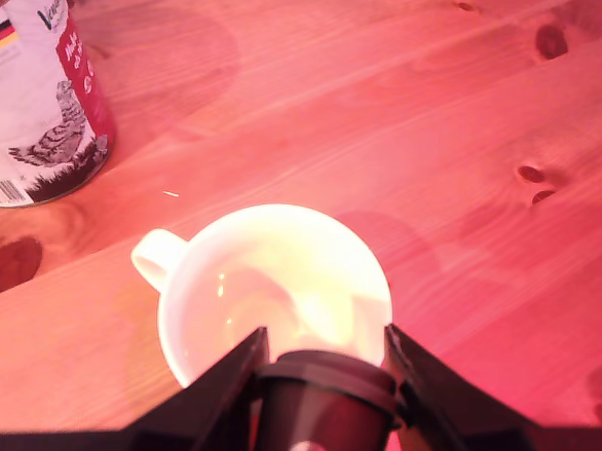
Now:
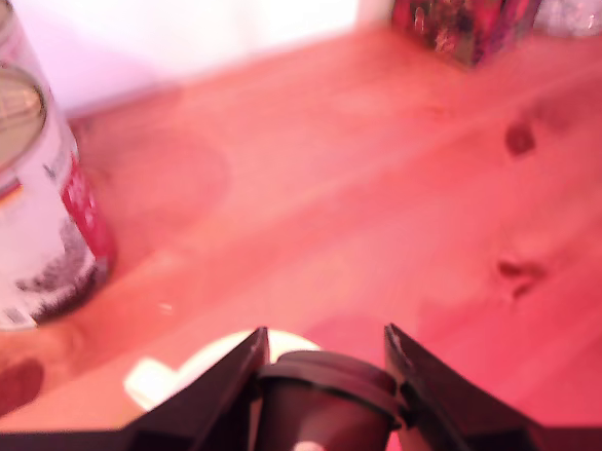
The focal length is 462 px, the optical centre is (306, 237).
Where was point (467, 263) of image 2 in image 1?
[489, 167]
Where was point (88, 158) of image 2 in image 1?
[83, 35]
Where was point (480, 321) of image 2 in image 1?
[498, 224]
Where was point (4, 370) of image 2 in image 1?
[0, 247]
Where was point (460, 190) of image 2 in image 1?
[486, 92]
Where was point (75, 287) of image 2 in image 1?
[74, 165]
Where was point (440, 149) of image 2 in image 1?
[466, 48]
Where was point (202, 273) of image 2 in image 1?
[209, 162]
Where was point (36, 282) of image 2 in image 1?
[32, 152]
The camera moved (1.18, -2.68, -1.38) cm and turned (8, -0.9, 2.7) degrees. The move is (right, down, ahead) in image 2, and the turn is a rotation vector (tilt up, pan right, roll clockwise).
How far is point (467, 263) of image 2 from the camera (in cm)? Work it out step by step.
Same point in image 1: (489, 167)
Lens distortion: small
With the camera's turn undone = (489, 167) rotated by (-8, 0.9, -2.7) degrees = (493, 223)
Parallax in y = 223 - 263 = -40 px
Pixels from centre = 223 - 237 = -14 px
Depth = (focal length * move down - pixels from centre * move ahead) / parallax = (462 * (-2.68) - (-14) * (-1.38)) / (-40) = (-1238.16 - 19.32) / (-40) = -1257.48 / (-40) = 31.4 cm
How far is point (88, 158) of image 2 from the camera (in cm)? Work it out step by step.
Same point in image 1: (83, 35)
Lens distortion: small
With the camera's turn undone = (83, 35) rotated by (-8, 0.9, -2.7) degrees = (95, 119)
Parallax in y = 119 - 158 = -39 px
Pixels from centre = 119 - 237 = -118 px
Depth = (focal length * move down - pixels from centre * move ahead) / parallax = (462 * (-2.68) - (-118) * (-1.38)) / (-39) = (-1238.16 - 162.84) / (-39) = -1401 / (-39) = 35.9 cm
